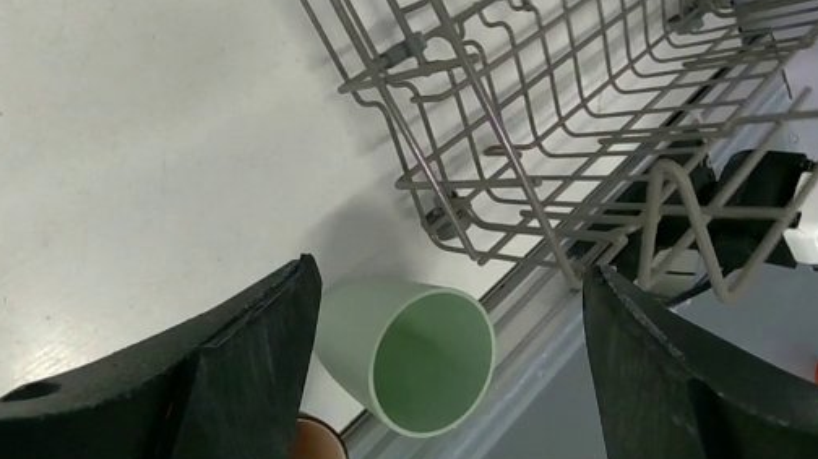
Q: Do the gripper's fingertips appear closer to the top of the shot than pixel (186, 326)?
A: Yes.
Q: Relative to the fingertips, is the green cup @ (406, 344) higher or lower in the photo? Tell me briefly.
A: The green cup @ (406, 344) is lower in the photo.
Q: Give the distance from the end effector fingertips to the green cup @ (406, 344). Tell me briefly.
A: Measured from the fingertips, the green cup @ (406, 344) is 25.5 cm away.
